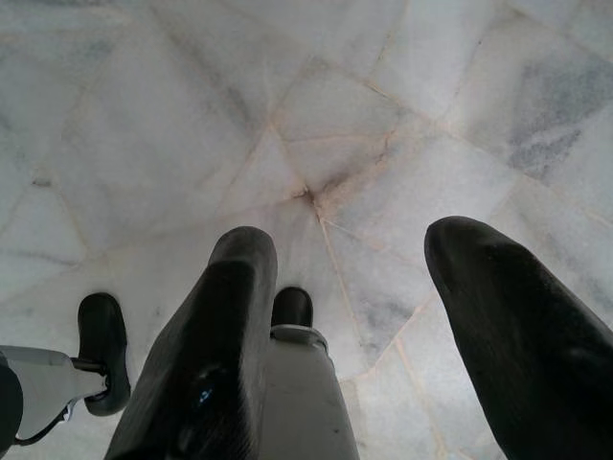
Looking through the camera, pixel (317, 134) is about 65.4 centimeters away.
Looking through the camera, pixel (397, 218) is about 64.6 centimeters away.
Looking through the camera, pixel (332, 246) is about 64.5 centimeters away.
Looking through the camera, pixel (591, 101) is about 66.2 centimeters away.
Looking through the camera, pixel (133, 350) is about 64.2 centimeters away.
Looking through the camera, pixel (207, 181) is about 65.2 centimeters away.
